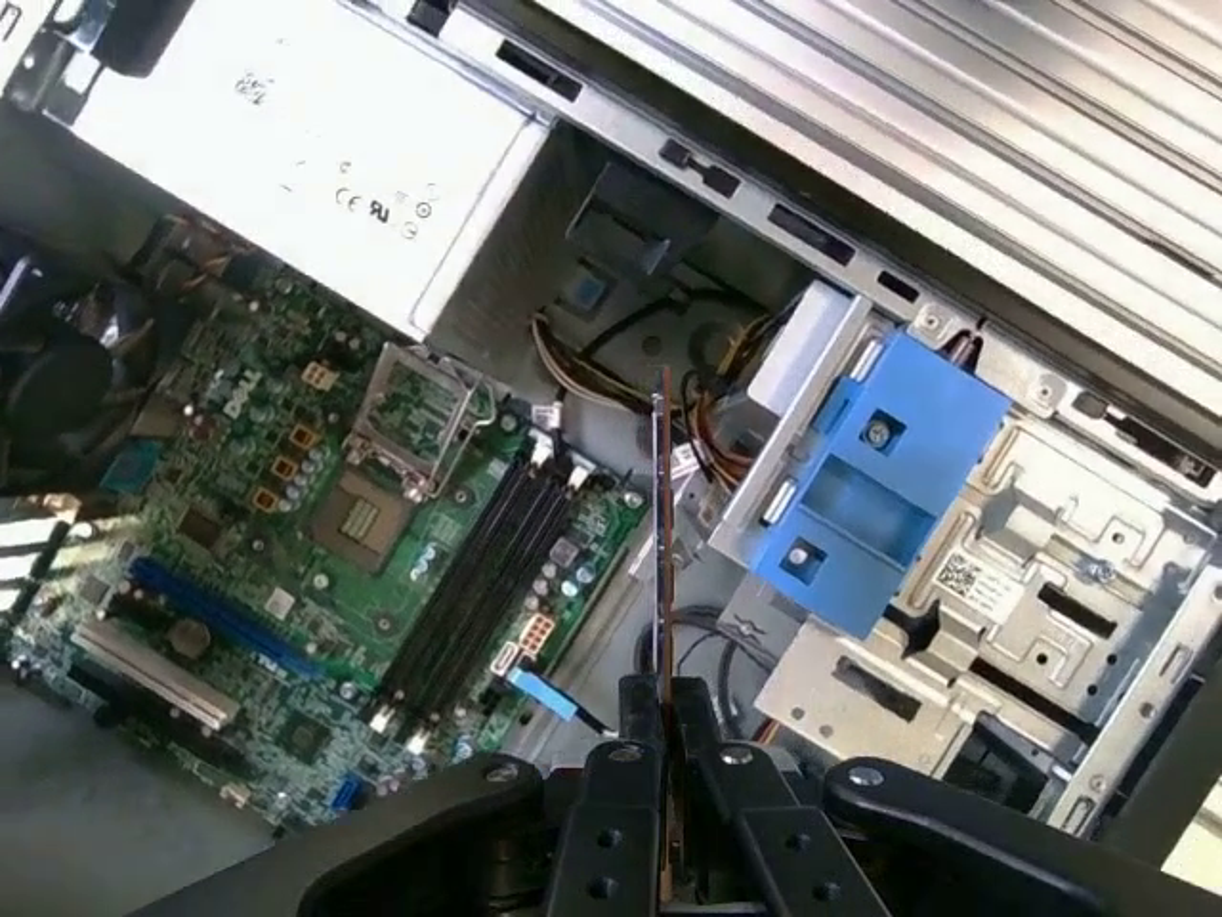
How far should the jaws open to grab the blue drive bracket at [902, 434]?
Options: 4.2 cm | 7.2 cm | 2.5 cm
4.2 cm
Which object lies further away from the lens, the blue drive bracket at [902, 434] or the motherboard at [329, 545]?
Options: the blue drive bracket | the motherboard
the motherboard
So how long's the blue drive bracket at [902, 434]?
Options: 8.2 cm | 38.2 cm | 13.6 cm | 22.8 cm
8.2 cm
